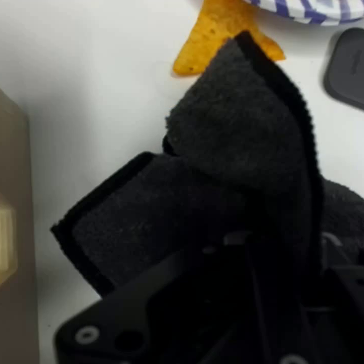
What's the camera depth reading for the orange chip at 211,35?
about 214 millimeters

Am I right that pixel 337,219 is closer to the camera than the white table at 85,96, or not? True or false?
true

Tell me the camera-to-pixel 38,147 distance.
about 202 millimeters

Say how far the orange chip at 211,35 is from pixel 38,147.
about 115 millimeters

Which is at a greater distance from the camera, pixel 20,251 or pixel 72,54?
pixel 72,54

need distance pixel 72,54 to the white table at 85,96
about 26 millimeters

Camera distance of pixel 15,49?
about 211 millimeters

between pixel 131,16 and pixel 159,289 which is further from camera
pixel 131,16

